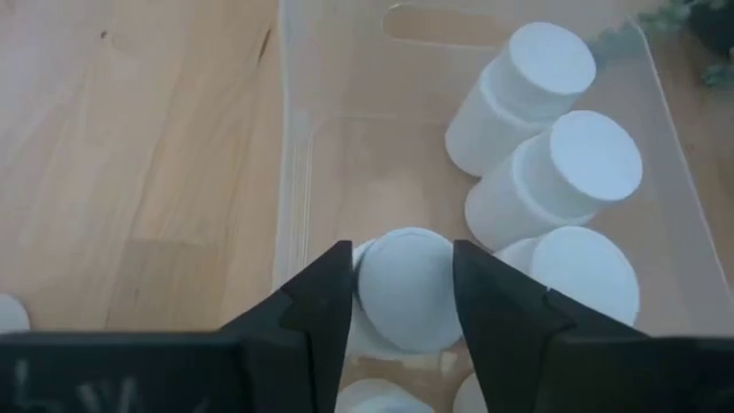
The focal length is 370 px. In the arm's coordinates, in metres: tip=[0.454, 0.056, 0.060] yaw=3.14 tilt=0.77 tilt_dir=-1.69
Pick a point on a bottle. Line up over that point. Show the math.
Bottle: at (539, 75)
Where the gripper would land: (402, 269)
Gap right in the image ~ 0.050 m
Gap up in the image ~ 0.068 m
Image right, in the arm's axes = (cos(yaw), sin(yaw)) = (cos(3.14), sin(3.14)) = (-1.000, 0.002)
Image up, in the arm's axes = (-sin(yaw), cos(yaw)) = (-0.002, -1.000)
Move = gap right * image right + gap up * image up = 0.050 * (-1.000, 0.002) + 0.068 * (-0.002, -1.000) = (-0.050, -0.068) m
New position = tip + move = (0.454, 0.056) + (-0.050, -0.068) = (0.404, -0.012) m
Distance to move = sqrt((-0.050)**2 + (-0.068)**2) = 0.084 m
Lined up to begin with (within 0.02 m)? 0.084 >= 0.02, so no
